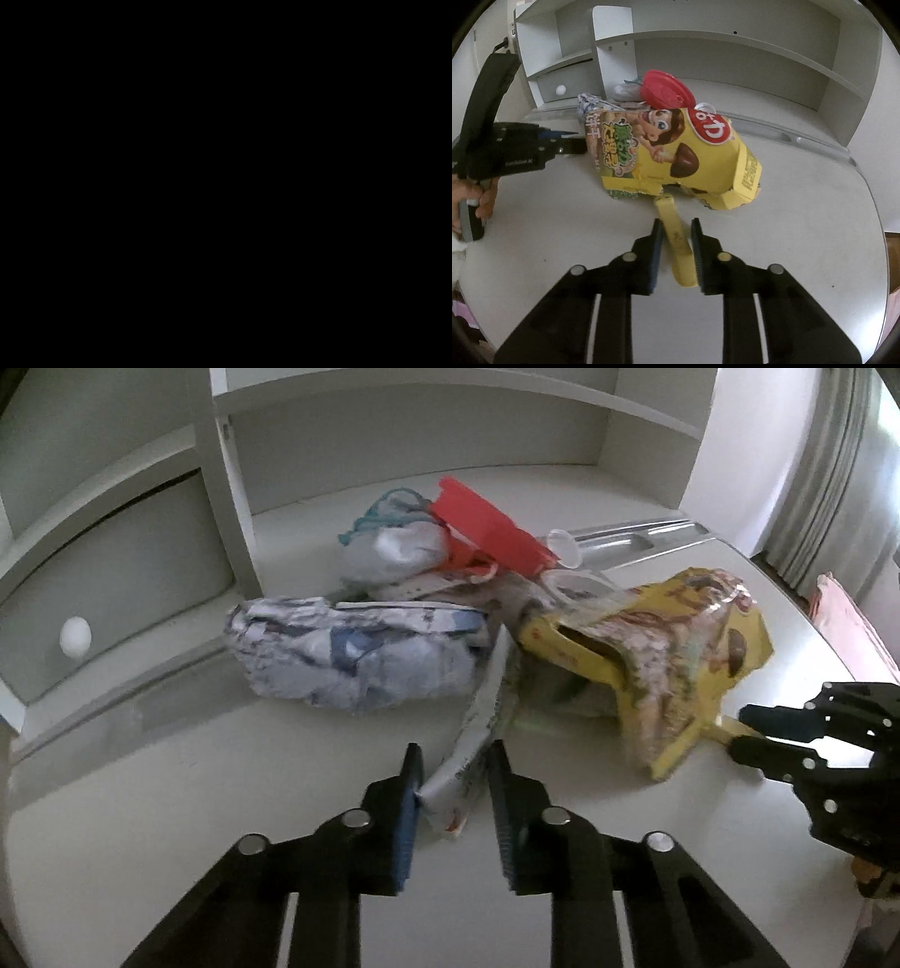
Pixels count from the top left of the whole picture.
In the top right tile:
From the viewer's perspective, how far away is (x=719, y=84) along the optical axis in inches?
13.57

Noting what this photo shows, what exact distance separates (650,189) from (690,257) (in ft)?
0.209

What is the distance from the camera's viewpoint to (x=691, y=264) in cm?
11.2

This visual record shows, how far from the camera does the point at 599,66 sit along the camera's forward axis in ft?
0.793

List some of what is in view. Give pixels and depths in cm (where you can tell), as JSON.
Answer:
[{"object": "white desk", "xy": [802, 223]}, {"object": "torn yellow snack box", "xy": [690, 151], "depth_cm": 12.4}]

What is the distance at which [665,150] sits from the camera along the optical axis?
0.130m

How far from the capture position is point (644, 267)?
2.82 inches

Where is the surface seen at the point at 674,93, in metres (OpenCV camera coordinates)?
(0.000, -0.137, 0.237)

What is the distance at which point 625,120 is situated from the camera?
0.132 metres

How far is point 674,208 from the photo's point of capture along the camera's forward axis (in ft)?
0.454

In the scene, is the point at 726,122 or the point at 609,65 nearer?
the point at 726,122

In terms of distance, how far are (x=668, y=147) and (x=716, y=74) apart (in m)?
0.320

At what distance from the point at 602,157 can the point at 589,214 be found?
0.183 feet

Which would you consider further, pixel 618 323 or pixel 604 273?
pixel 604 273

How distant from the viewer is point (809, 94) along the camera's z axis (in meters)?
0.280

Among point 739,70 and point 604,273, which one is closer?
point 604,273

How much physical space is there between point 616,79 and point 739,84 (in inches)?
10.97

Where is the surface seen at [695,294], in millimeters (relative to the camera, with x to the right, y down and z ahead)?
(15, 83, 110)
